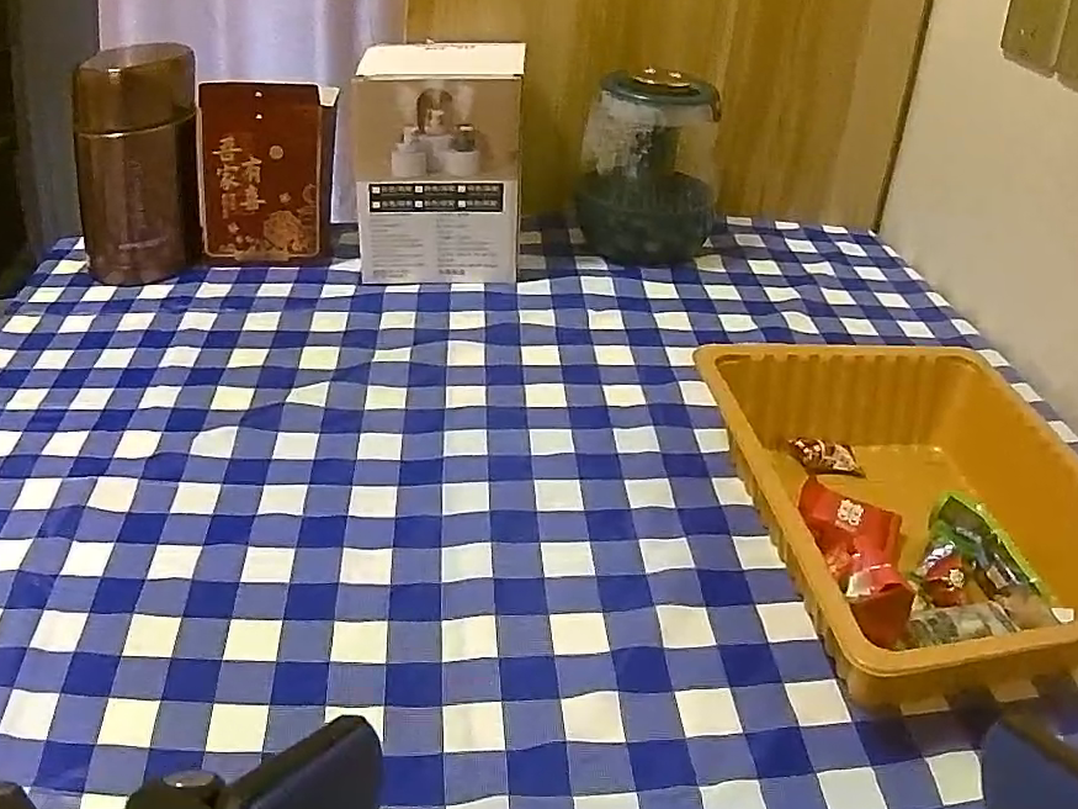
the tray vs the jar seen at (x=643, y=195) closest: tray
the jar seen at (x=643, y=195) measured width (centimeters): 12.1
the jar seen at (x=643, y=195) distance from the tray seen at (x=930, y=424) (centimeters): 32.8
